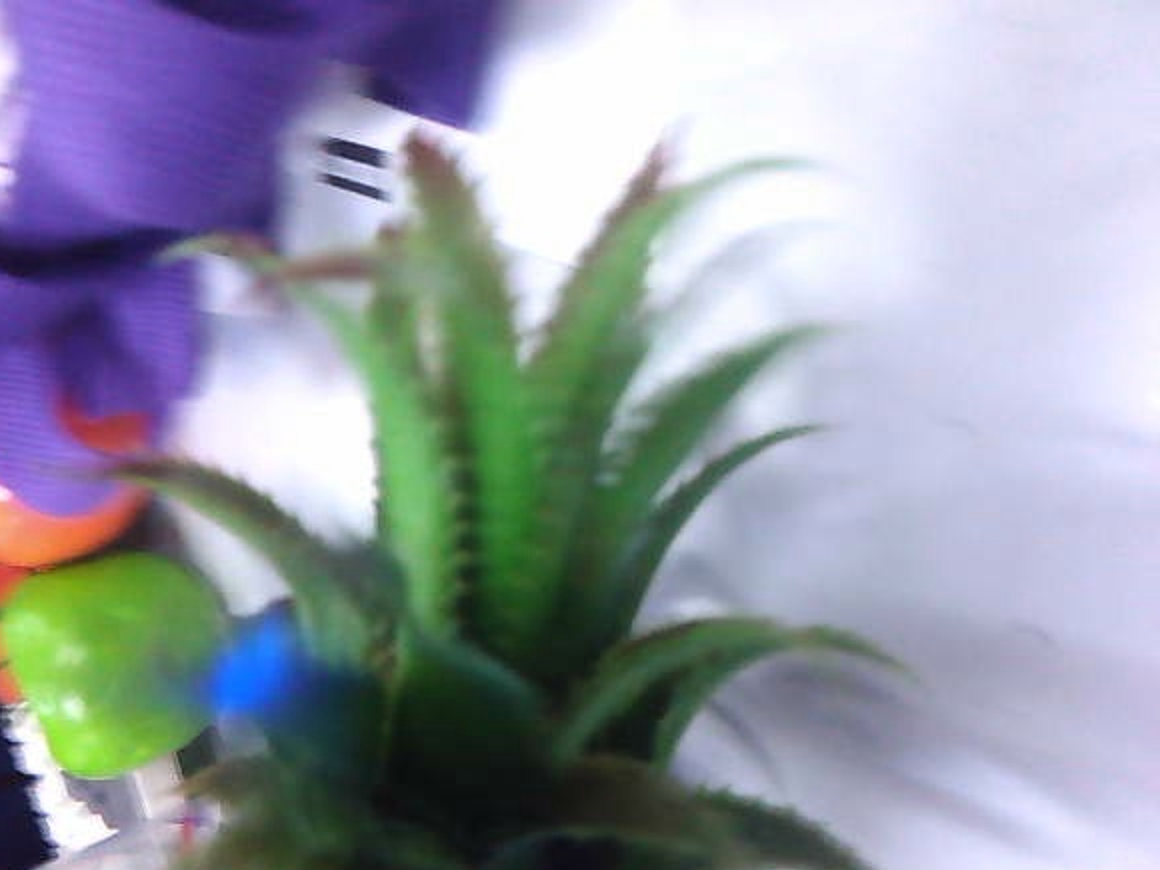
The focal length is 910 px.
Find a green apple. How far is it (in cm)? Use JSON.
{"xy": [103, 663], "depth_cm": 30.4}
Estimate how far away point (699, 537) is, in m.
0.137
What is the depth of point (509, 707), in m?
0.084
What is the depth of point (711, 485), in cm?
12.6
